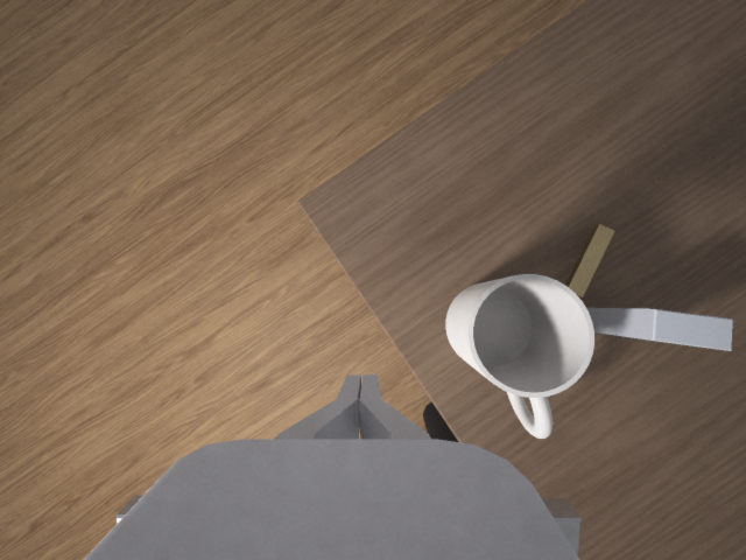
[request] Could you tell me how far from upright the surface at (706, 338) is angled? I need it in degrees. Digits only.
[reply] 90
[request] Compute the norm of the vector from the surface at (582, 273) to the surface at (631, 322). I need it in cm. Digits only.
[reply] 5.9
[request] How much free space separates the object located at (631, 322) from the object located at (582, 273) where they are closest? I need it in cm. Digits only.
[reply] 0.9
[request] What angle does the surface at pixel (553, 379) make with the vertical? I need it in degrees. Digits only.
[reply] 0
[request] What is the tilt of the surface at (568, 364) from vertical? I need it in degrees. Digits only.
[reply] 0
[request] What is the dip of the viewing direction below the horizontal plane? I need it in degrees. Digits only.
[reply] 84
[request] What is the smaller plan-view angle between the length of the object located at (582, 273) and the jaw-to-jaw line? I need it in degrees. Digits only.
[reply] 62
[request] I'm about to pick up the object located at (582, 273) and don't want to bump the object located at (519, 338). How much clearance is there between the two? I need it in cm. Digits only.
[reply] 3.2
